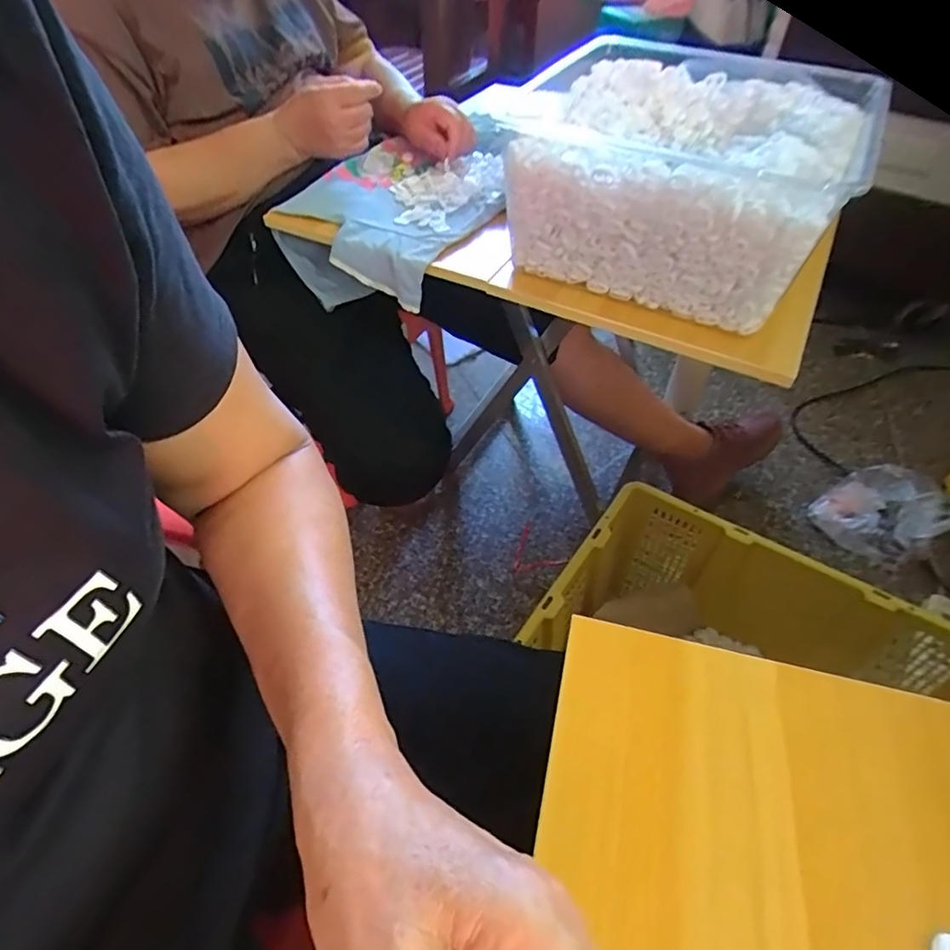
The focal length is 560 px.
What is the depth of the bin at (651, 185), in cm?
58.4
